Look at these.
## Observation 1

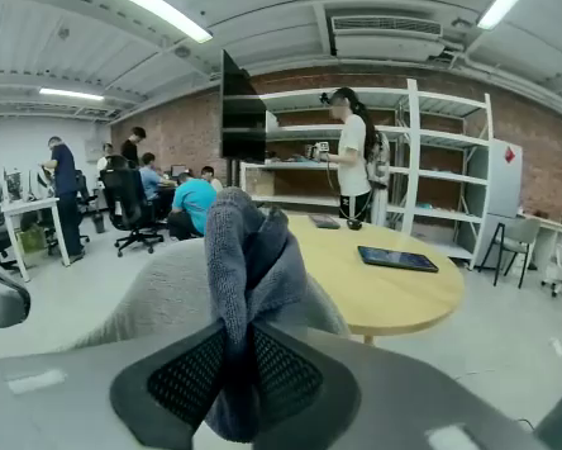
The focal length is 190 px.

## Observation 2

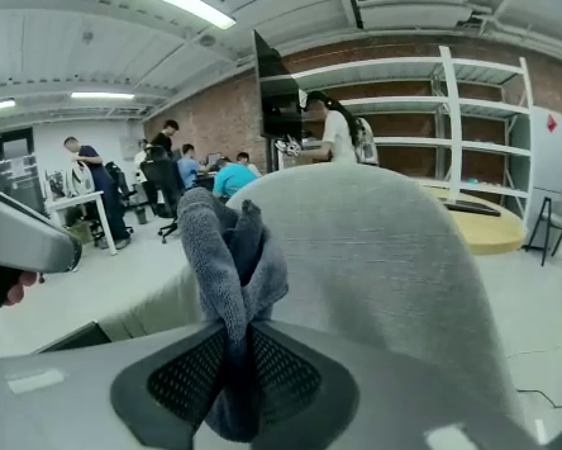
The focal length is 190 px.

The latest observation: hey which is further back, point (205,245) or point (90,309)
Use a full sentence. Of the two, point (205,245) and point (90,309), the farther is point (90,309).
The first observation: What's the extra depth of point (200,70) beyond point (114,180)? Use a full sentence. Along the optical axis, point (200,70) is offset behind point (114,180) by 90.3 cm.
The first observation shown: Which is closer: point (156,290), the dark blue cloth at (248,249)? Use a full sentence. Out of point (156,290) and the dark blue cloth at (248,249), closest to the camera is the dark blue cloth at (248,249).
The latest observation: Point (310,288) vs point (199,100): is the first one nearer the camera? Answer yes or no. Yes
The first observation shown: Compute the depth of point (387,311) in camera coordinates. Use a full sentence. Measured from the camera, point (387,311) is 22.4 cm away.
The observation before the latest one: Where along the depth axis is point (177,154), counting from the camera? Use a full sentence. Point (177,154) appears at a camera distance of 322.1 cm.
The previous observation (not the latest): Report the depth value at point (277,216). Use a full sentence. Point (277,216) is at a depth of 11.7 cm.
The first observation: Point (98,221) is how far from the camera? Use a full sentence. Relative to the camera, point (98,221) sits at a depth of 228.6 cm.
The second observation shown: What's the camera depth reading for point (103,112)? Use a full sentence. The camera sees point (103,112) at a depth of 292.4 cm.
